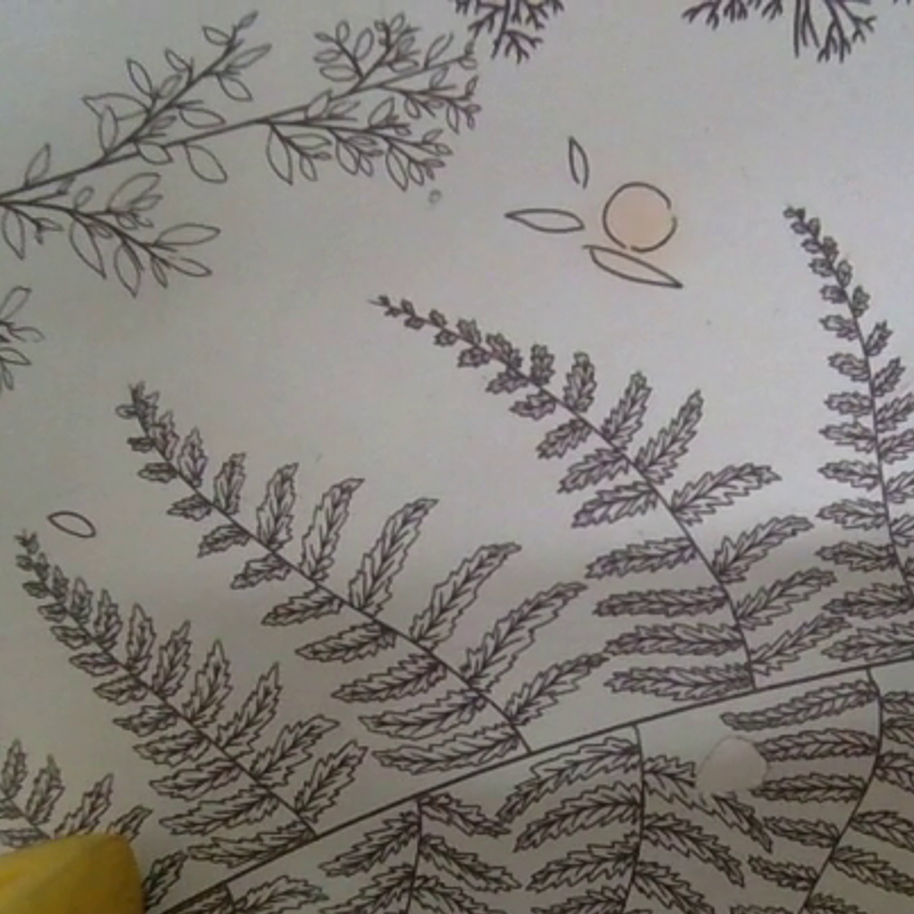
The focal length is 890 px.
- How far does the TCP still need to travel forward to reach the level of the fern fronds near (513, 658), in centimeters? Format: JSON
- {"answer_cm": 1.0}
- Is the pointing axis of your fingers within 1 centimeter of the fern fronds near (513, 658)? Format: JSON
- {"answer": false}
